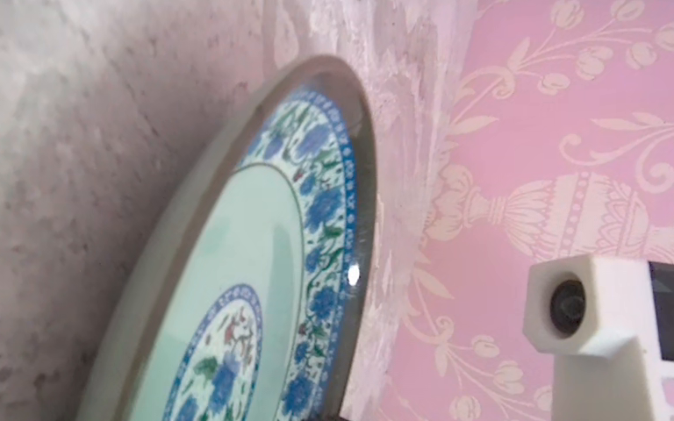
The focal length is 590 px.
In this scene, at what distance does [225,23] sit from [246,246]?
0.142 feet

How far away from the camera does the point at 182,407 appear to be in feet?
0.38

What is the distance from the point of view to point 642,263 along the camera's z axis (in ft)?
0.78

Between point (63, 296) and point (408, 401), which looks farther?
point (408, 401)

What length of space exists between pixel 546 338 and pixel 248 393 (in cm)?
12.9

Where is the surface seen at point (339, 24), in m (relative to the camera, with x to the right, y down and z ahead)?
(-0.002, -0.050, 0.187)

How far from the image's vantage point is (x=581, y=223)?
0.57 metres

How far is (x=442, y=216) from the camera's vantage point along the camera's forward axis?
23.32 inches

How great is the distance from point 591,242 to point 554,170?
62 mm

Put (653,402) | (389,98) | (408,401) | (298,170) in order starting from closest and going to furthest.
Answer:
(298,170) → (653,402) → (389,98) → (408,401)

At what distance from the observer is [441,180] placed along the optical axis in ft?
1.95

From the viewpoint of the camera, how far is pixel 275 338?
163 mm

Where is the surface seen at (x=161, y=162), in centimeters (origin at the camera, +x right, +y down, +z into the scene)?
(-3.0, -0.8, 10.0)

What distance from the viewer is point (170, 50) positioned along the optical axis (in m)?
0.10

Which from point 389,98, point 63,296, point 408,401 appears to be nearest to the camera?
point 63,296

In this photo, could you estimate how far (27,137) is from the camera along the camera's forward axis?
66 millimetres

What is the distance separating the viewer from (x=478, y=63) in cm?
59.8

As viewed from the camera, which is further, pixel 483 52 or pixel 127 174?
pixel 483 52

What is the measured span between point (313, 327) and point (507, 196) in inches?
16.85

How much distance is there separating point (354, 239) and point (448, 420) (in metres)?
0.43

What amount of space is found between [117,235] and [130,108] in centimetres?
1.9

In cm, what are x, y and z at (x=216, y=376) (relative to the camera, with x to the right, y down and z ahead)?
(-2.7, 3.5, 12.9)
